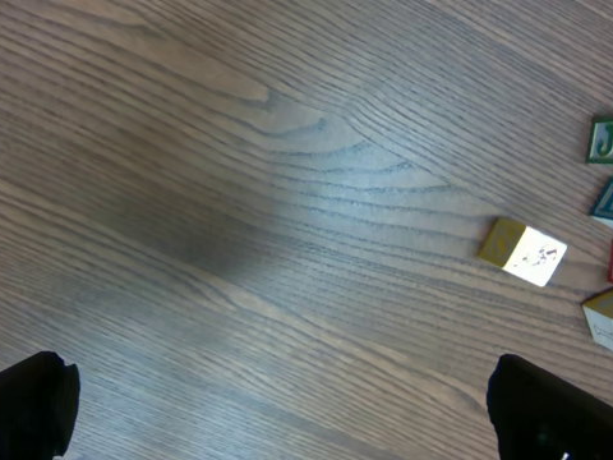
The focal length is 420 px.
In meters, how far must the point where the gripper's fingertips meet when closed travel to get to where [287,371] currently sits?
0.207

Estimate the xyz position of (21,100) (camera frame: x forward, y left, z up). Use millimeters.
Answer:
(233, 171, 78)

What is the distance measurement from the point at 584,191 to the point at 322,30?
20.7cm

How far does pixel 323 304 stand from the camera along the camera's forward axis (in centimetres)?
28.5

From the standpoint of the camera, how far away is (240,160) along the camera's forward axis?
0.851 feet

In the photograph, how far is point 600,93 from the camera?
28.6 centimetres

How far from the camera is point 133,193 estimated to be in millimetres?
253

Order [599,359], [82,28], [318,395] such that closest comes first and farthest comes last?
1. [82,28]
2. [318,395]
3. [599,359]

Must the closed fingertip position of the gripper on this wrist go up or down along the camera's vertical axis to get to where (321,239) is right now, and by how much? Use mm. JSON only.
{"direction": "up", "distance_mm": 28}

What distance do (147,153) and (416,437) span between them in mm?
279

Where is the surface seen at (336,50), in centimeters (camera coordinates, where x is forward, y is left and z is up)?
(25.6, -1.8, 11.0)

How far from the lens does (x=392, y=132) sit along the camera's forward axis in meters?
0.271

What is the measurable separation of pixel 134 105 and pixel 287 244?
129mm

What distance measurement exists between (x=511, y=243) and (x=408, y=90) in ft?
0.377

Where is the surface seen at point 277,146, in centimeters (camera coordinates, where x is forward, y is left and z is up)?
(26.1, 1.9, 5.3)

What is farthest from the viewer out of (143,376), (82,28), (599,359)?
(599,359)

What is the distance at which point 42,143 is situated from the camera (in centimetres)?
23.9

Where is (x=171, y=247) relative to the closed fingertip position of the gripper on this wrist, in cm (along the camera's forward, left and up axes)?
(16.8, 7.8, 2.3)

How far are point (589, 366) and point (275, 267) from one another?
9.71 inches

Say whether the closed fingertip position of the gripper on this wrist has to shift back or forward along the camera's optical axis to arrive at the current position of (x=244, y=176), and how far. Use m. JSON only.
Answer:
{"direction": "forward", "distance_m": 0.167}

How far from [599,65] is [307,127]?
0.193m

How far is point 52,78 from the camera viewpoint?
0.234 m

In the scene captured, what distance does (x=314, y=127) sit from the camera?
263 millimetres

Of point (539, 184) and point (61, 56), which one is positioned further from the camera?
point (539, 184)

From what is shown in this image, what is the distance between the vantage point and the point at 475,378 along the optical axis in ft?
1.028

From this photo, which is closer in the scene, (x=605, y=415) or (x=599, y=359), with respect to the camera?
(x=605, y=415)
